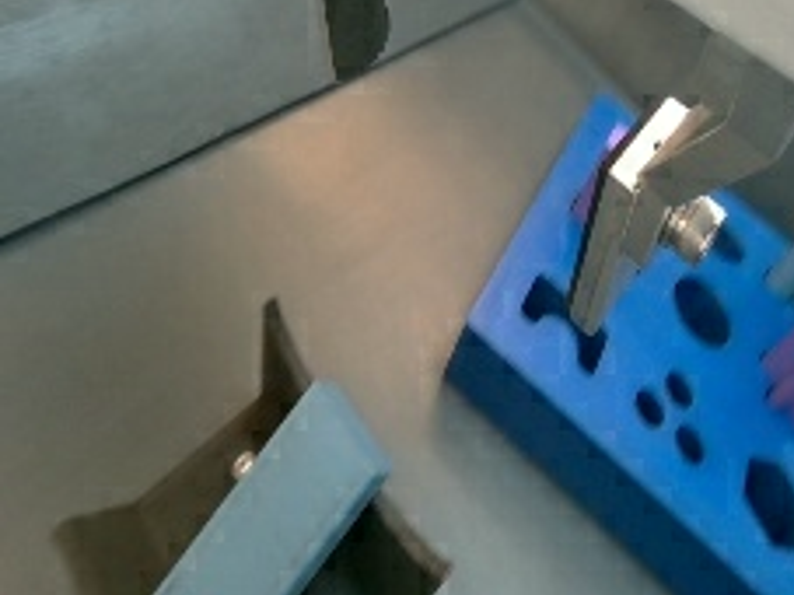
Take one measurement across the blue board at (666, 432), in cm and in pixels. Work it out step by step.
Actual size ≈ 19.2 cm
Opposite edges: (593, 511), (785, 307)
Apparent size = √((785 − 593)² + (511 − 307)²) = 280 px
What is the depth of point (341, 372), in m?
0.328
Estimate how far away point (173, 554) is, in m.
0.254
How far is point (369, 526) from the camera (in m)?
0.248
